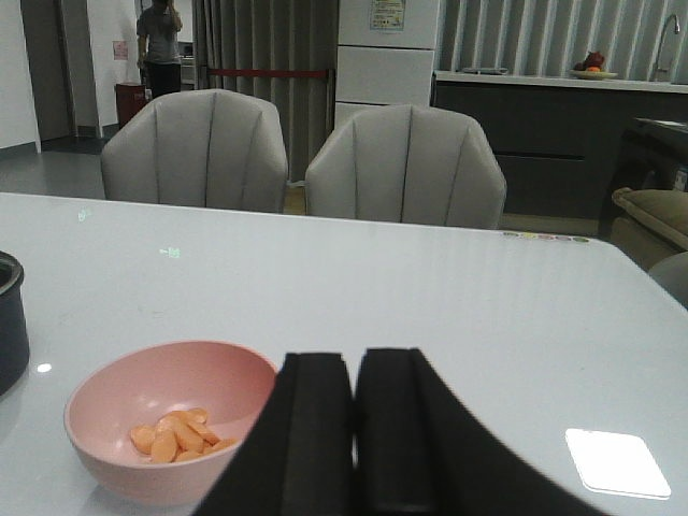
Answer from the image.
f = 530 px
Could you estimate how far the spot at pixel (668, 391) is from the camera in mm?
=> 483
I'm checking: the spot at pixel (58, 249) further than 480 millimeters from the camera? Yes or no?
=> Yes
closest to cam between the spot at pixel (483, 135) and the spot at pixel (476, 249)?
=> spot at pixel (476, 249)
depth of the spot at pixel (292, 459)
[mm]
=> 80
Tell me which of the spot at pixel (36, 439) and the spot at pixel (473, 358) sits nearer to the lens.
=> spot at pixel (36, 439)
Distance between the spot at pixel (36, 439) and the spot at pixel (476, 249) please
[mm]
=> 618
